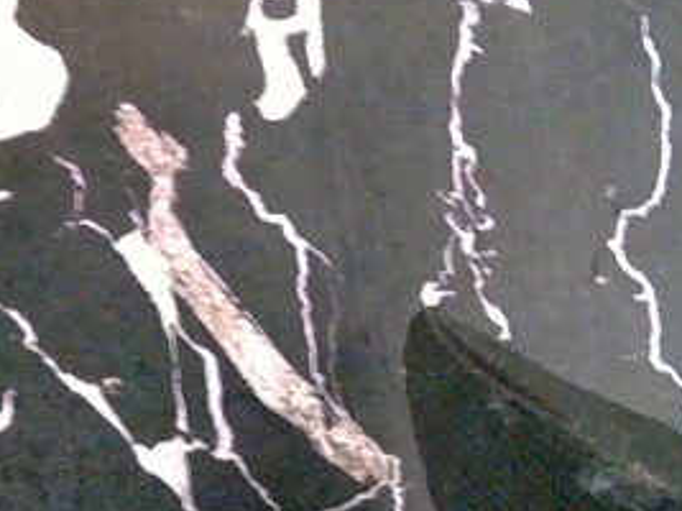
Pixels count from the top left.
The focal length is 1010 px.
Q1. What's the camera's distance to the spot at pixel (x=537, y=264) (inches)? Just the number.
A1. 7.0

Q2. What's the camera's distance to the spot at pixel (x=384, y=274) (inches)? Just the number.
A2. 6.8

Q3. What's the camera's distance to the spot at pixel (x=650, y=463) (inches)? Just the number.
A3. 3.7

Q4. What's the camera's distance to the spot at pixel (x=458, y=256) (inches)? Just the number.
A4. 6.9

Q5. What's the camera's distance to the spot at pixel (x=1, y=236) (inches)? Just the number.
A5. 6.3

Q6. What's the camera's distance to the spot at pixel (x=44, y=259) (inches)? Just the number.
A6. 6.4

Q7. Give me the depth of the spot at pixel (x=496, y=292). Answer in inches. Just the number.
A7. 6.9

